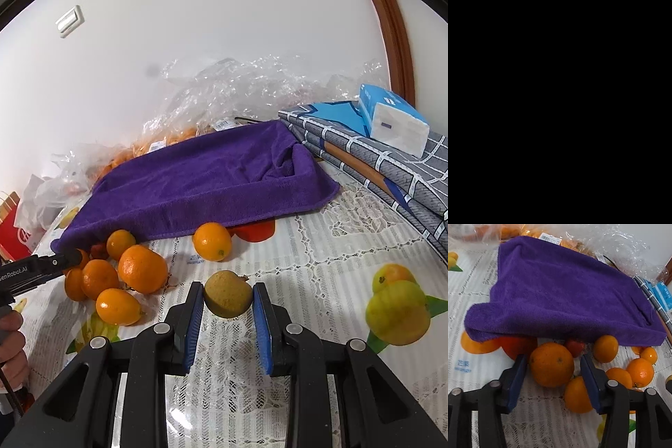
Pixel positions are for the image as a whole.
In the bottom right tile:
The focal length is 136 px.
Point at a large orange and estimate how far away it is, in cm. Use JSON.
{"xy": [551, 364], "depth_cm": 10.7}
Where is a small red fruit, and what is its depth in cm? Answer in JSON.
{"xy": [575, 347], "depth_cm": 14.0}
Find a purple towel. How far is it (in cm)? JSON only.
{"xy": [567, 293], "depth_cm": 21.8}
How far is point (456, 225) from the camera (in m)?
0.162
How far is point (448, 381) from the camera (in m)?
0.086
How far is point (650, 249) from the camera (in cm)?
44.3
